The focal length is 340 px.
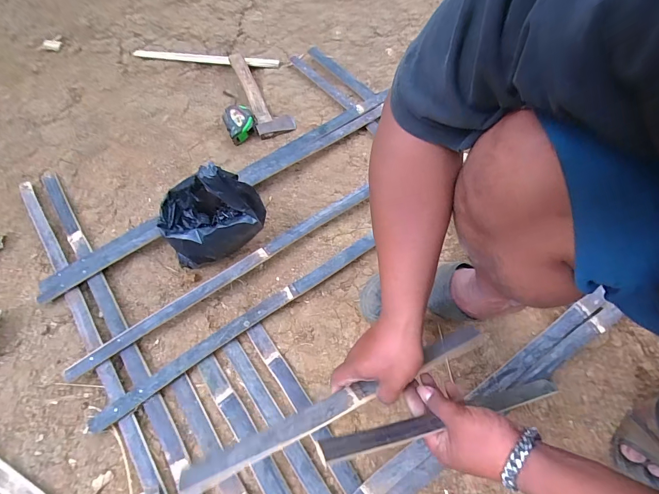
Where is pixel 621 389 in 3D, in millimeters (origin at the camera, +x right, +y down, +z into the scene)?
(468, 229, 549)

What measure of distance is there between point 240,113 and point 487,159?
2.164 ft

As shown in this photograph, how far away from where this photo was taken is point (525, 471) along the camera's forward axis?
0.314 metres

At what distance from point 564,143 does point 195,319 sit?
23.45 inches

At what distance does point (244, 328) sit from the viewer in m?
0.582

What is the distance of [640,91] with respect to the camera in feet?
0.467

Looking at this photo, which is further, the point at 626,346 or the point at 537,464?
the point at 626,346

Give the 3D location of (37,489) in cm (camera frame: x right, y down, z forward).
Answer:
(-42.8, 35.5, 49.8)

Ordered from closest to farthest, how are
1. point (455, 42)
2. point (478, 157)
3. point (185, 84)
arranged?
point (455, 42), point (478, 157), point (185, 84)

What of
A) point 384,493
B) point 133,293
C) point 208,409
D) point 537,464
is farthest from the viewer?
point 133,293

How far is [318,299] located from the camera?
627 millimetres

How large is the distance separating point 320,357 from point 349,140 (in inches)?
18.53

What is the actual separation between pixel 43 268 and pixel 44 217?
11.0 centimetres

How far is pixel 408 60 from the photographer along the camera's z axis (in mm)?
274

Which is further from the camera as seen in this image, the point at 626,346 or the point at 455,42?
the point at 626,346

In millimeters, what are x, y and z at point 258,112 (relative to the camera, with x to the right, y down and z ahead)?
(-170, -323, 820)

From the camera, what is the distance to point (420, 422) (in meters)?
0.376

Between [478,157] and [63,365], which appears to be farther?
[63,365]

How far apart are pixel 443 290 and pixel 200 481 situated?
0.423 metres

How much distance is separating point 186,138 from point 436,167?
677mm

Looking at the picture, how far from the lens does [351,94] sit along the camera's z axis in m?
0.824

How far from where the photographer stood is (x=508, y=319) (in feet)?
1.966

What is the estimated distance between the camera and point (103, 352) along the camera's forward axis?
57.3 cm
